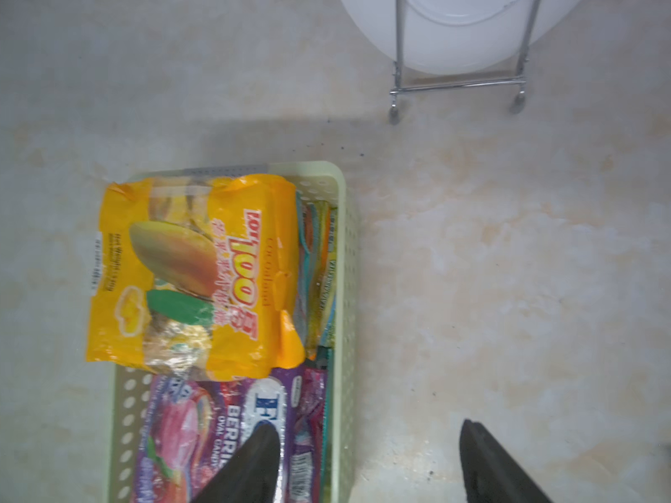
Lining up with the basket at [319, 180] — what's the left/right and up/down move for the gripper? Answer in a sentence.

The sideways and vertical offset from the gripper's axis to the basket is 4.4 cm to the left and 4.5 cm up.

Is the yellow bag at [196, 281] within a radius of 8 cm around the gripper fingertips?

No

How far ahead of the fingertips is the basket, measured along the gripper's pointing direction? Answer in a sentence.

The approach-axis offset between the TCP and the basket is 17.0 cm.

